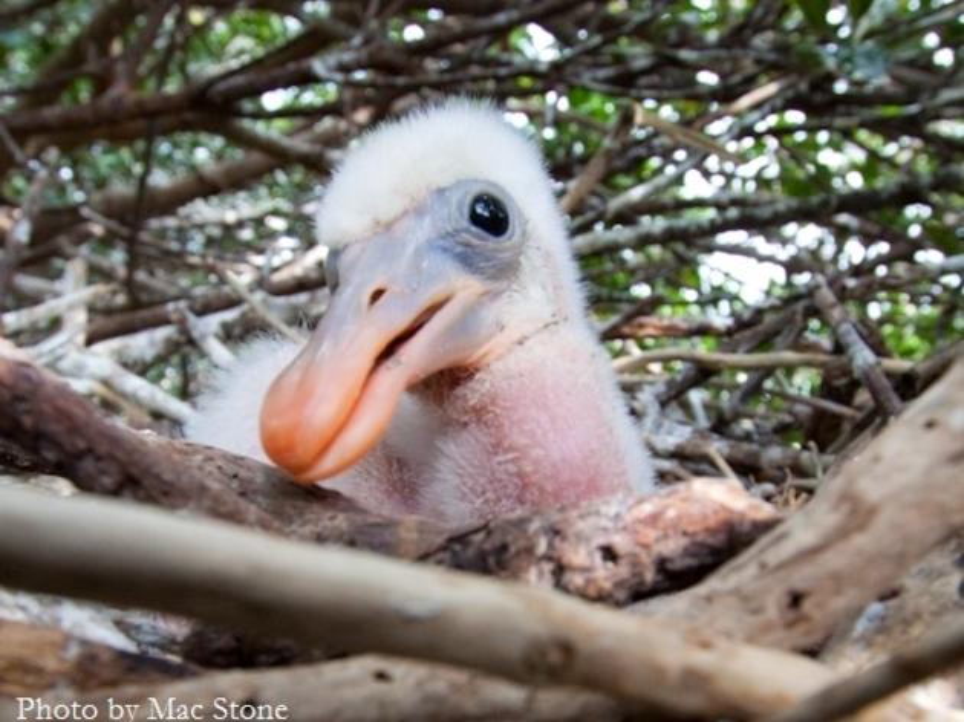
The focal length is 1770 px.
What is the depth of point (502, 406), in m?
0.751
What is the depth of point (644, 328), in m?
1.024
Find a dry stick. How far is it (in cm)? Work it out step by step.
Pixel: (747, 360)
Endpoints: (615, 360), (912, 363)
Apparent span = √((912 - 615)² + (363 - 360)²) = 297 px
Physical span ≈ 15.0 cm
Depth = focal length · physical span / apparent span = 1770 · 15.0 / 297 = 89.4 cm
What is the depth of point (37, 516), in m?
0.401
